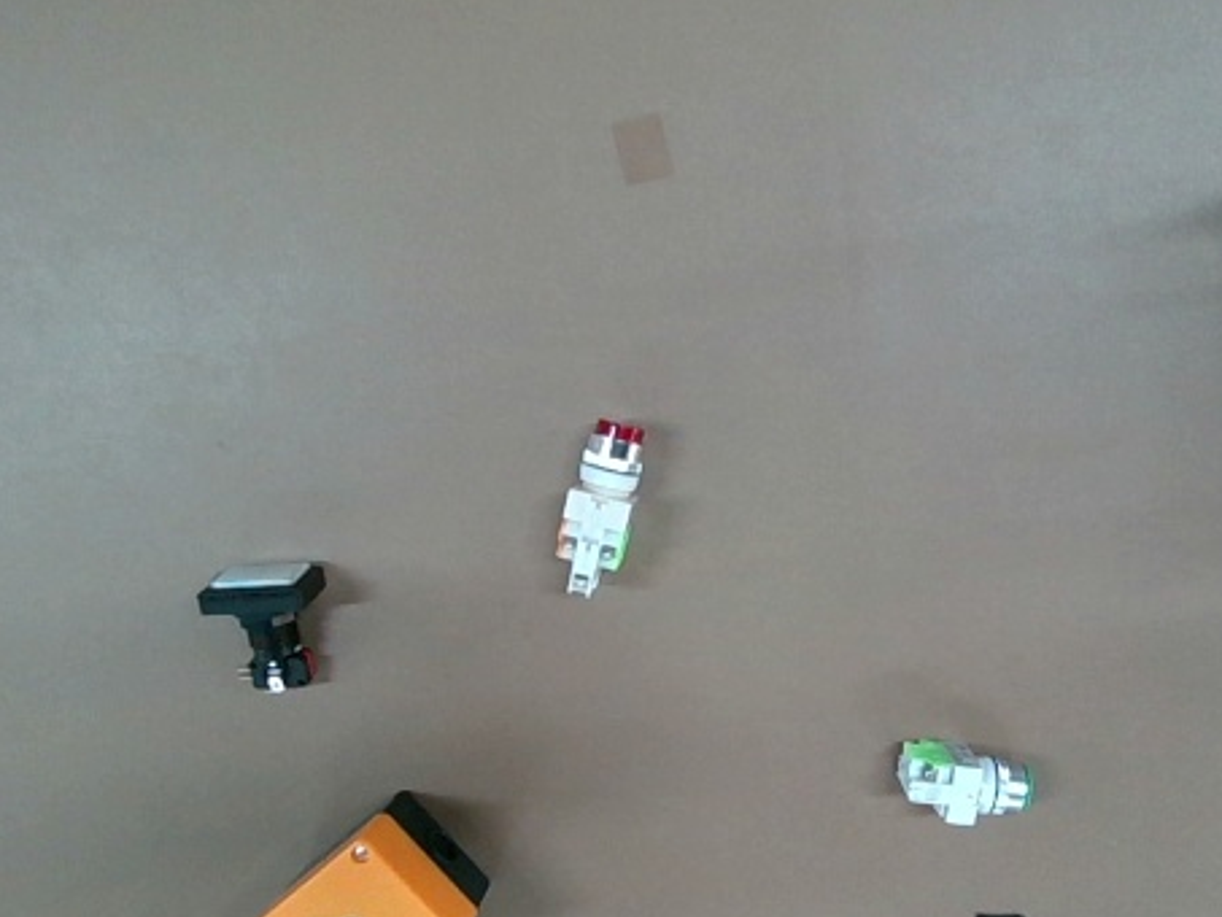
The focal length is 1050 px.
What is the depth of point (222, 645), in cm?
53.5
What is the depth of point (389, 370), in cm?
51.2
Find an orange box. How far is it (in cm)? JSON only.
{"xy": [373, 896], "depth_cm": 48.5}
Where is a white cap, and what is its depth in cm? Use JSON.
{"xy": [271, 618], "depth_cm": 49.9}
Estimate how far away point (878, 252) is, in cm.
50.2
